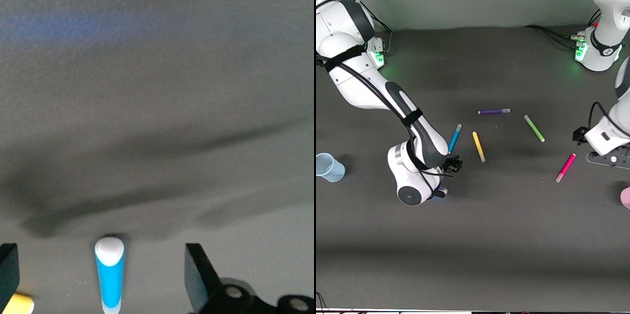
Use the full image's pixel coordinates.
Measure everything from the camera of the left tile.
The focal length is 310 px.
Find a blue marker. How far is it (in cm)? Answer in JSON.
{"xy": [109, 277], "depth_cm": 17.9}
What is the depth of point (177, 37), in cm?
7.6
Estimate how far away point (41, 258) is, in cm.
18.2
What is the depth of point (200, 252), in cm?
13.8
